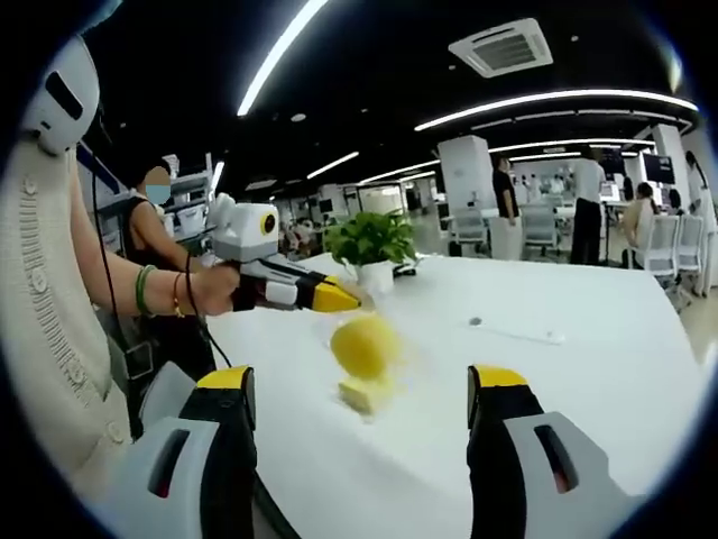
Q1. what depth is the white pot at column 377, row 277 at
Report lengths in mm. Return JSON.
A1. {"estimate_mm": 891}

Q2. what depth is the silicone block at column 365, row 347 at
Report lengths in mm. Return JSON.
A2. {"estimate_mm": 246}

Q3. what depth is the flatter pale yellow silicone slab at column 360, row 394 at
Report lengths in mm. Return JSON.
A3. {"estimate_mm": 364}

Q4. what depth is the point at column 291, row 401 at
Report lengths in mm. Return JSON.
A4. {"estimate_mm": 412}

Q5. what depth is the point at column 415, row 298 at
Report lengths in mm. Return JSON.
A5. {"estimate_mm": 817}

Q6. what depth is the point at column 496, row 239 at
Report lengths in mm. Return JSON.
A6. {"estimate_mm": 2700}

